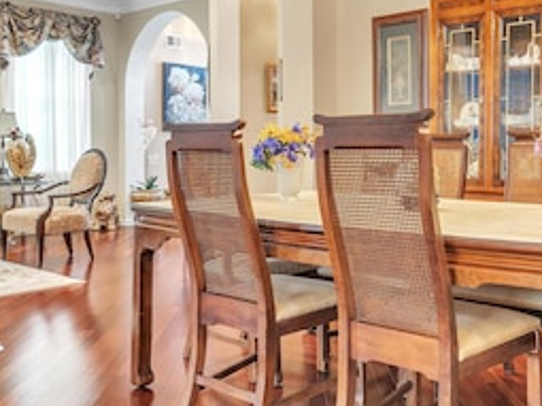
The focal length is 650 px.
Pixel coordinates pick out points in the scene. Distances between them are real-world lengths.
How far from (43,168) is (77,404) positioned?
5.92 metres

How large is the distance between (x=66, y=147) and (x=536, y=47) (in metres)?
6.25

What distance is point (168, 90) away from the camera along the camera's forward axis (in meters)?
9.11

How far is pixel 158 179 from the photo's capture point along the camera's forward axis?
892cm

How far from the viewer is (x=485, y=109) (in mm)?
3904

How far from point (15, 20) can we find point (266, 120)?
11.3 feet

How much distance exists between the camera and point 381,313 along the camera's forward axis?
188 cm

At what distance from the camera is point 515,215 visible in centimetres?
221

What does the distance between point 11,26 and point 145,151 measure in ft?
7.24

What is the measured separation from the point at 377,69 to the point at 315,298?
9.29 feet

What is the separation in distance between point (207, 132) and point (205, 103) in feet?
24.6

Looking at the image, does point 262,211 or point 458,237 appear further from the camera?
point 262,211

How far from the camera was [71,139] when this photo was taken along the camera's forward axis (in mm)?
8423

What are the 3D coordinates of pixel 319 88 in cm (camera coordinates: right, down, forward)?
(39, -90, 499)

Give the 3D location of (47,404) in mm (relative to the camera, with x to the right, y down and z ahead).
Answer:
(-865, 793, 2828)

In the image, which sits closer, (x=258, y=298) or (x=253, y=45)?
(x=258, y=298)

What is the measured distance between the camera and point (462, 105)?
408 centimetres

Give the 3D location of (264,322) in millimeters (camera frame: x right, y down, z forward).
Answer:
(-9, 388, 2215)

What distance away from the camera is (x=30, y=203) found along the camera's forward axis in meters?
8.14

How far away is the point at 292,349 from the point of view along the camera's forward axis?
336 centimetres

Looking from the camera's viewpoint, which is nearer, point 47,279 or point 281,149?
point 281,149

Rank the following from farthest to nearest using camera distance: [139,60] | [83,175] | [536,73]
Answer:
[139,60] > [83,175] > [536,73]

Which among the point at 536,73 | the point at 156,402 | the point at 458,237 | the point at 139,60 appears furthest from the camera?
the point at 139,60
